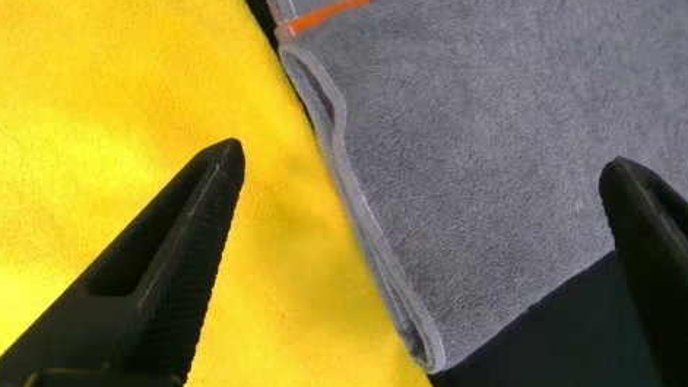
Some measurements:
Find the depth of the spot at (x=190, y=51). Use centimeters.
20
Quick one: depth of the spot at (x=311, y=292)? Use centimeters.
21
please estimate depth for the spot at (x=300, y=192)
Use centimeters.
21
